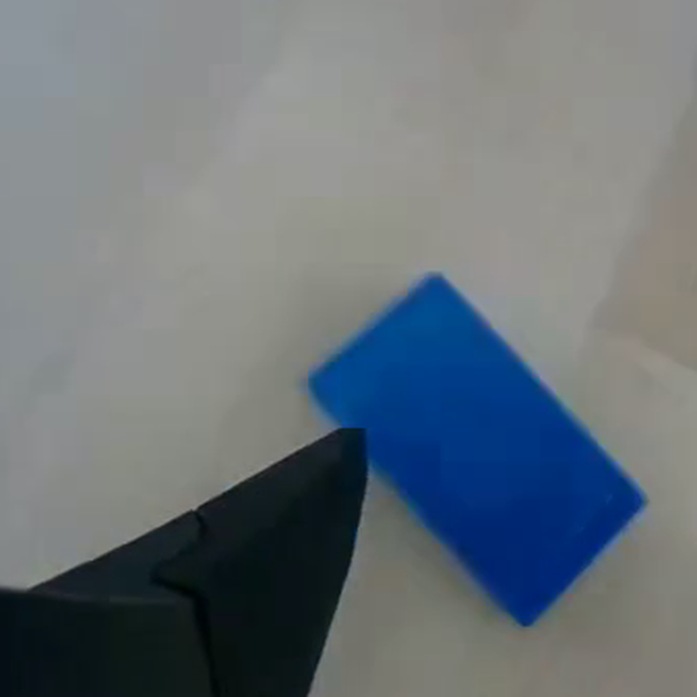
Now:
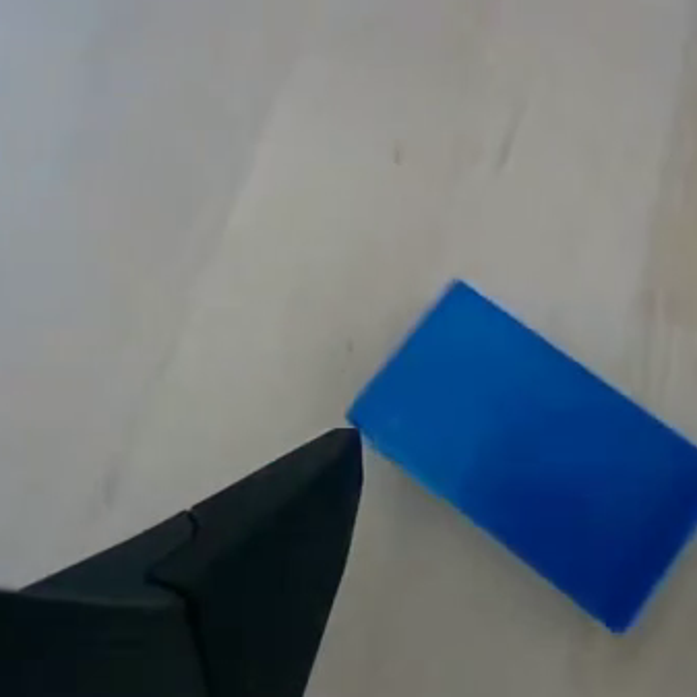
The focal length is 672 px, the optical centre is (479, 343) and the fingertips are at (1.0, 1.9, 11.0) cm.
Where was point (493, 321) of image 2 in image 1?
[463, 320]
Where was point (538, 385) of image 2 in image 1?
[492, 390]
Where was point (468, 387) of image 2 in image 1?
[431, 374]
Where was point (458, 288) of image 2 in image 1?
[434, 282]
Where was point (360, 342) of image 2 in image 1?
[326, 314]
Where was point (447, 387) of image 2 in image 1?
[412, 372]
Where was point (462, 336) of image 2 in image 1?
[430, 330]
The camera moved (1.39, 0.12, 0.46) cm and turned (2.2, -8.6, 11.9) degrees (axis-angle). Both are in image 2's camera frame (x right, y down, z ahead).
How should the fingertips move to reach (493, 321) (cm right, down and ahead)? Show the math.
In image 1: (463, 320)
Lens distortion: small
Without the rotation = (463, 320) rotated by (-2.2, 8.6, -11.9) degrees = (562, 339)
Shift in x = 562 − 493 = 69 px
Pixels from centre = 562 − 479 = 83 px
Depth = (focal length × move right − pixels from centre × move ahead) / shift = (672 × 1.39 − 83 × 0.46) / 69 = (934.08 − 38.18) / 69 = 895.9 / 69 = 13.0 cm
Right of the camera = (x − centre x) × depth / focal length = (493 − 479) × 13.0 / 672 = 0.3 cm
Down from the camera = (y − centre y) × depth / focal length = (321 − 343) × 13.0 / 672 = -0.4 cm
From the fingertips = (right, down, depth) − fingertips = (0.3, -0.4, 13.0) − (1.0, 1.9, 11.0) = (-0.7, -2.3, 2.0) cm
Is that point where the fingertips would close? no
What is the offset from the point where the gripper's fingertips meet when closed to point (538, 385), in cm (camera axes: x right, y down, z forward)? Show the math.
In image 1: (492, 390)
Lens distortion: small
Without the rotation = (492, 390) rotated by (-2.2, 8.6, -11.9) degrees = (606, 402)
Shift in x = 606 − 538 = 68 px
Pixels from centre = 606 − 479 = 127 px
Depth = (focal length × move right − pixels from centre × move ahead) / shift = (672 × 1.39 − 127 × 0.46) / 68 = (934.08 − 58.42) / 68 = 875.66 / 68 = 12.9 cm
Right of the camera = (x − centre x) × depth / focal length = (538 − 479) × 12.9 / 672 = 1.1 cm
Down from the camera = (y − centre y) × depth / focal length = (385 − 343) × 12.9 / 672 = 0.8 cm
From the fingertips = (right, down, depth) − fingertips = (1.1, 0.8, 12.9) − (1.0, 1.9, 11.0) = (0.1, -1.1, 1.9) cm
Is that point where the fingertips would close? no
